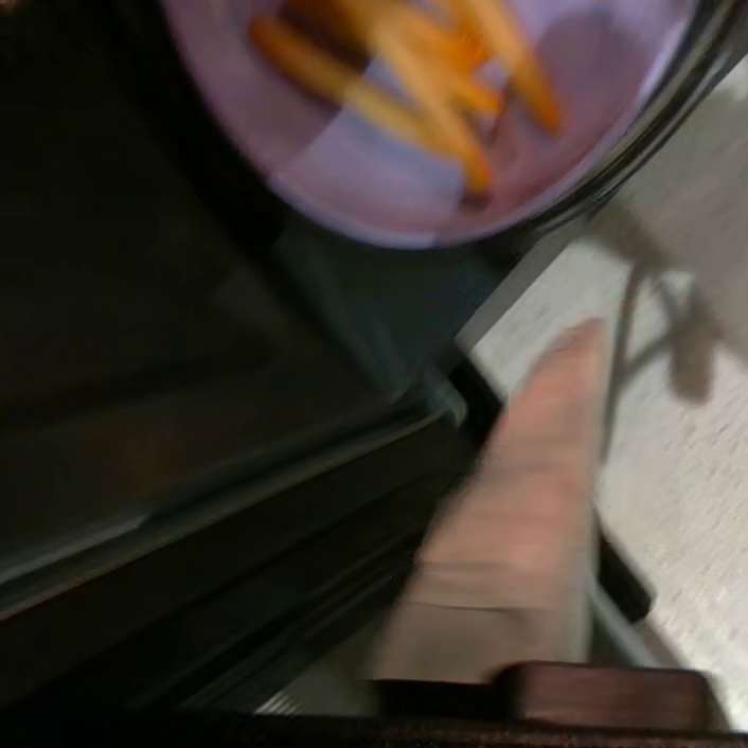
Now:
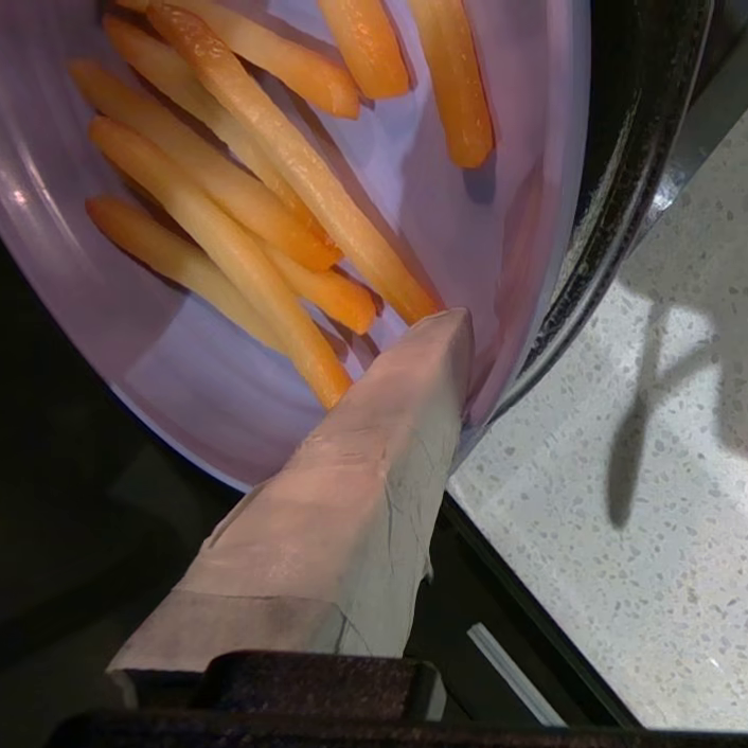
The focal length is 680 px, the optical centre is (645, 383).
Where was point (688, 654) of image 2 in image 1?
[688, 469]
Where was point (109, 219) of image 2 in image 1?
[292, 42]
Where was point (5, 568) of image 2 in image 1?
[138, 333]
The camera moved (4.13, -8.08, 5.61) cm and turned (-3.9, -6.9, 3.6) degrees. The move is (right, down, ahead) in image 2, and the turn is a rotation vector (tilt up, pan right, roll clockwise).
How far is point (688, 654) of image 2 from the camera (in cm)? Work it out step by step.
Same point in image 1: (688, 469)
Lens distortion: small
Corrected for the turn = (688, 469) rotated by (3.9, 6.9, -3.6) degrees = (775, 418)
Disparity in y = 418 - 654 = -236 px
Pixels from centre = 418 - 383 = 35 px
Depth = (focal length * move down - pixels from centre * move ahead) / disparity = (680 * (-8.08) - 35 * 5.61) / (-236) = (-5494.4 - 196.35) / (-236) = -5690.75 / (-236) = 24.1 cm
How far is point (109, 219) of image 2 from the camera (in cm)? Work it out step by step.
Same point in image 1: (292, 42)
Lens distortion: too large to triangulate
Depth by eye ≈ 17.6 cm
